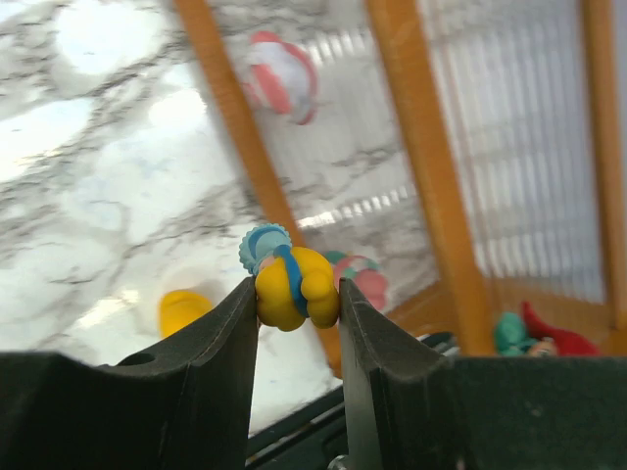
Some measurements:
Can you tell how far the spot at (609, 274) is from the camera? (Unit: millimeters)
~250 mm
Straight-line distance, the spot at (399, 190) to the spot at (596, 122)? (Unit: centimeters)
~16.3 cm
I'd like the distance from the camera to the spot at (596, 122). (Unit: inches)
~8.5 in
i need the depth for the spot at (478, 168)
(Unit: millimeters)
~396 mm
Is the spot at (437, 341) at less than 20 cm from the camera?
nope
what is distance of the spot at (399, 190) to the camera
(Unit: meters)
~0.355 m
